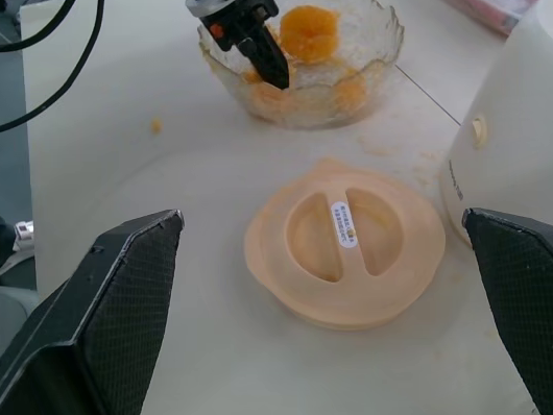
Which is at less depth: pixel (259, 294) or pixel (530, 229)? Pixel (530, 229).
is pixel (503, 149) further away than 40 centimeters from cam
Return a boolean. False
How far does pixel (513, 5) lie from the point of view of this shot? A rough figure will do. 42 centimeters.
